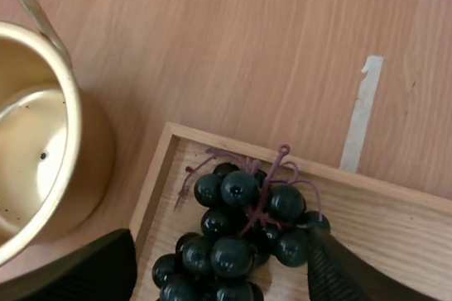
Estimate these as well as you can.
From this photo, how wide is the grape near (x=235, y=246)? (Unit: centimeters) I'd say 2.2 centimeters.
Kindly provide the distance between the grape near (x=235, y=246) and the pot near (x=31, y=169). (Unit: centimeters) 20.8 centimeters or so.
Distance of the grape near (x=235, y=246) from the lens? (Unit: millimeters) It's roughly 163 millimeters from the lens.
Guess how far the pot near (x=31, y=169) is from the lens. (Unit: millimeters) It's 266 millimeters away.
